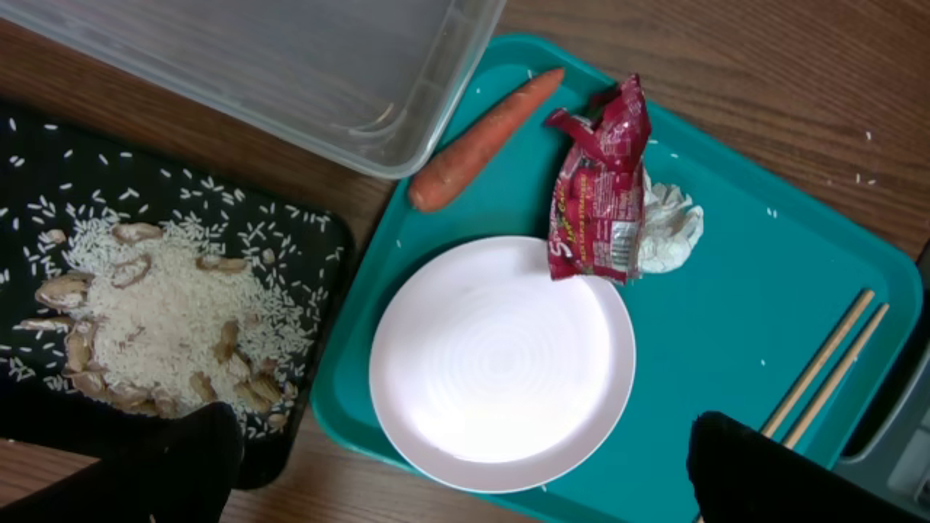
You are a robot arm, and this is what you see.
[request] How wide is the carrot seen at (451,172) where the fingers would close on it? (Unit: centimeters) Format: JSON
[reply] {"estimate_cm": 2.3}
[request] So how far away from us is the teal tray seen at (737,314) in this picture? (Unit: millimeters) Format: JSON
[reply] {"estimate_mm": 369}
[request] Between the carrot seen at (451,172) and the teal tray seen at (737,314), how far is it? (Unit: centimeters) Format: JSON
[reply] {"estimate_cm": 25.5}
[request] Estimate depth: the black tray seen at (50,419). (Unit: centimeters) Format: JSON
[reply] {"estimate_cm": 30.1}
